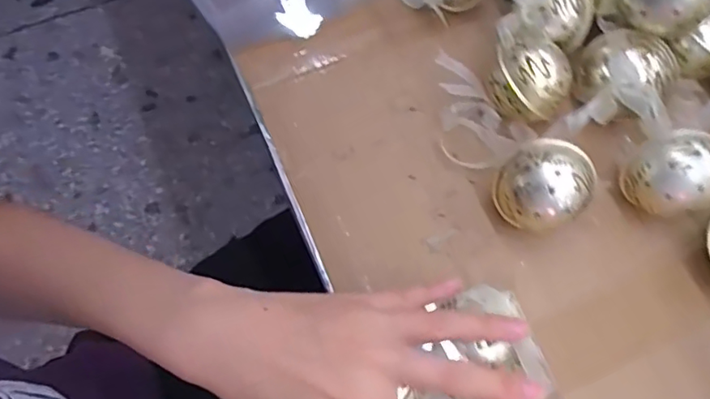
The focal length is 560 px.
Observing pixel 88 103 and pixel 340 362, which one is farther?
pixel 88 103

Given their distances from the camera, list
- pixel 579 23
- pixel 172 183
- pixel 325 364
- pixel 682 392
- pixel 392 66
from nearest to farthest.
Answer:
1. pixel 325 364
2. pixel 682 392
3. pixel 579 23
4. pixel 392 66
5. pixel 172 183

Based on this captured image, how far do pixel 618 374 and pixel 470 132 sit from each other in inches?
7.00

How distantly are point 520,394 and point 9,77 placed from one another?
138.8 centimetres

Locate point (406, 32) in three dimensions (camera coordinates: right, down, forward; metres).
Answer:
(0.039, -0.127, 0.423)

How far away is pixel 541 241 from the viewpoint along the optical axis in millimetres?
361

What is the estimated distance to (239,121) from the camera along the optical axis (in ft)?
4.22

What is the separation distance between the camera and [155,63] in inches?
52.43

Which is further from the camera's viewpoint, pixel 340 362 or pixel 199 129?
pixel 199 129

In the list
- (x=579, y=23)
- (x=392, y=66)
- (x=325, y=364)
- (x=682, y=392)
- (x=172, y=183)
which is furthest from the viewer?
(x=172, y=183)

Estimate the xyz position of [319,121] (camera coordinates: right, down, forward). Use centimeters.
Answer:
(-2.5, -5.5, 39.4)

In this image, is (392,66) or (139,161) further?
(139,161)

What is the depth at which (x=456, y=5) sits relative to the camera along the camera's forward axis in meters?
0.41

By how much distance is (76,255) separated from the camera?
12.57 inches

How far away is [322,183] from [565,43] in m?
0.19

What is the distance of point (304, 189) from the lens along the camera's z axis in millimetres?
372

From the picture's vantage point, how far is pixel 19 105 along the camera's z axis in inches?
51.07

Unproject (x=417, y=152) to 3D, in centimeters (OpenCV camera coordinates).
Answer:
(4.4, -3.2, 38.7)

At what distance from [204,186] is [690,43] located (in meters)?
1.02

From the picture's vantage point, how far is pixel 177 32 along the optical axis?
1.34m

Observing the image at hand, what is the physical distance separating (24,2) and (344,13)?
4.397 ft

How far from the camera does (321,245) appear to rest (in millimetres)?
362

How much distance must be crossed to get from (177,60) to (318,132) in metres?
1.05
